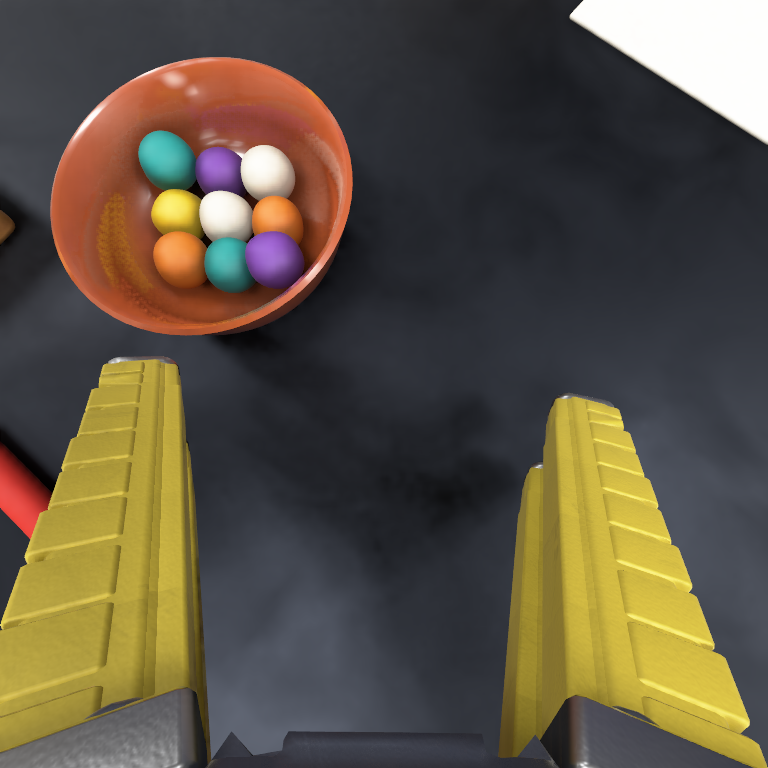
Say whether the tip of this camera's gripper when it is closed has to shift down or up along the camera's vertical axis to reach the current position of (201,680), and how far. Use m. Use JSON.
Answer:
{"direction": "down", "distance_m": 0.042}

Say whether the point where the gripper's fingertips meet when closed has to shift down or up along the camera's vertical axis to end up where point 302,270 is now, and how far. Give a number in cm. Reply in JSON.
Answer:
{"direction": "up", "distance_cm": 6.4}

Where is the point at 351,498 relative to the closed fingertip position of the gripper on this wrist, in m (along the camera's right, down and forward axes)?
(-0.009, 0.035, 0.036)

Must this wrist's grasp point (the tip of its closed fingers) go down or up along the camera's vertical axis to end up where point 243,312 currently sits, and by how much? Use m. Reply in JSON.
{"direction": "up", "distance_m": 0.048}

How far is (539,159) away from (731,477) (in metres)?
0.17

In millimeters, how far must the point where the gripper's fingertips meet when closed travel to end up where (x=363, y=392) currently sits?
45

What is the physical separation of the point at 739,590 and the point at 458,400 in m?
0.14

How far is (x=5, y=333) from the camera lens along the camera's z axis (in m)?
0.20

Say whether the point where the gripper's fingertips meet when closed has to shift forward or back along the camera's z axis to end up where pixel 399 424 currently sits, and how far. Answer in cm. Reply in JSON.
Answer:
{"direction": "forward", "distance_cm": 4.0}

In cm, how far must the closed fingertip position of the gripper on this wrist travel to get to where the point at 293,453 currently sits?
5.6

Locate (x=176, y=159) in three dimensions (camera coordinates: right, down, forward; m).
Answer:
(-0.088, -0.095, 0.173)

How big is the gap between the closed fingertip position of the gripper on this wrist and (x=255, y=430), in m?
0.07

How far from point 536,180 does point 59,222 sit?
0.21m

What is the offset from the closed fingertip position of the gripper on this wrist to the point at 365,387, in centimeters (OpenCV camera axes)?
(-0.3, -1.4, 4.4)

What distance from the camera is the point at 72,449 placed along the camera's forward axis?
8.5cm

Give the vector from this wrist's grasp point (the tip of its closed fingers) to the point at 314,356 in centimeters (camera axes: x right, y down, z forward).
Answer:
(-2.7, -2.9, 4.7)

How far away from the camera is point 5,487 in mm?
173

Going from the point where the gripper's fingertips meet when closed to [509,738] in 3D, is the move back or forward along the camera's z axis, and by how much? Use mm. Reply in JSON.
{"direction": "back", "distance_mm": 67}

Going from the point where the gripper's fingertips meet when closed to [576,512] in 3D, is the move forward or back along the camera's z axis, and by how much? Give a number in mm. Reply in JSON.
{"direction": "back", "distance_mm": 57}

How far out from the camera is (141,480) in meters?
0.08
